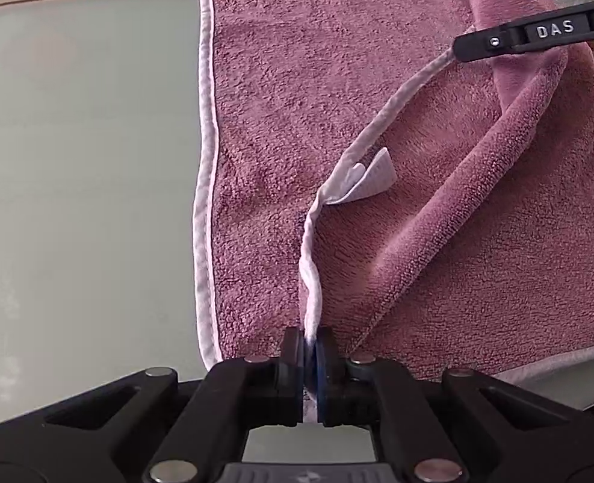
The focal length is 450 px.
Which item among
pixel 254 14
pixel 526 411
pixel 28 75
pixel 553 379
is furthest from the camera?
pixel 254 14

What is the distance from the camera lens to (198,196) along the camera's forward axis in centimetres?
20.4

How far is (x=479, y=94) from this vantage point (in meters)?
0.272

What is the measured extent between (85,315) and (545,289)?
21.4 cm

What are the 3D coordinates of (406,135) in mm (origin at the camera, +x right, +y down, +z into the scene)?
(61, -59, 242)

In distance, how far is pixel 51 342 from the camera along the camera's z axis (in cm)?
16.0

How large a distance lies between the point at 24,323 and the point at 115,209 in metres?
0.066

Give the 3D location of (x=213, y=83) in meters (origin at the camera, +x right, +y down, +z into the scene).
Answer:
(-0.047, -0.088, 0.239)

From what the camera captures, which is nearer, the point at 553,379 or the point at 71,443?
the point at 71,443

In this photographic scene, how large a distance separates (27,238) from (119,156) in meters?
0.061

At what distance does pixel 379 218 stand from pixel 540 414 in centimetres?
13.2

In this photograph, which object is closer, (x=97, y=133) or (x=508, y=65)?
(x=97, y=133)

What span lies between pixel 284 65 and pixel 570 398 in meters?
0.242

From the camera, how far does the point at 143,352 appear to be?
16.8cm

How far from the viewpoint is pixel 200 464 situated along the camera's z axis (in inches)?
2.48

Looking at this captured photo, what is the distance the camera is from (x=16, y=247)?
6.88 inches

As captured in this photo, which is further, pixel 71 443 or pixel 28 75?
pixel 28 75

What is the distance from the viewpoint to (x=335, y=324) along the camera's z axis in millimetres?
171

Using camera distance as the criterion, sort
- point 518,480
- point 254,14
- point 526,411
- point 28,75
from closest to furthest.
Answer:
point 518,480
point 526,411
point 28,75
point 254,14

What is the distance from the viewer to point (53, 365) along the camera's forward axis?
0.156m

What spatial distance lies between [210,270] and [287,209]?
44 millimetres

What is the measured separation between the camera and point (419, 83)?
26.7 centimetres

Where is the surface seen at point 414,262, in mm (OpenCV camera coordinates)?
(49, 9, 184)
